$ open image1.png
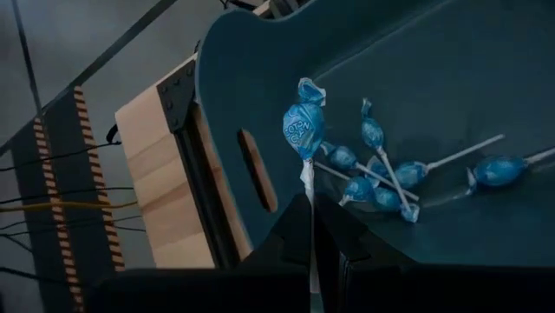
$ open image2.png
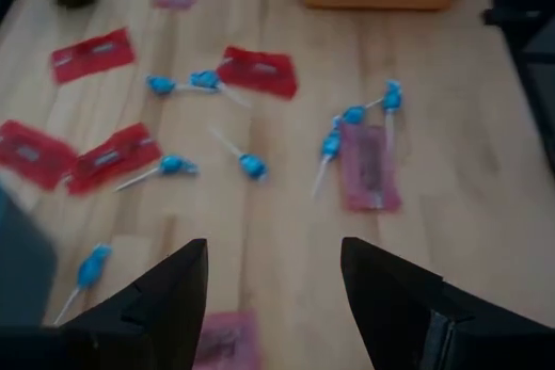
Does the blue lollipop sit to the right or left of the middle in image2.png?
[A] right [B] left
[B] left
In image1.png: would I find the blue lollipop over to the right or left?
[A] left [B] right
[B] right
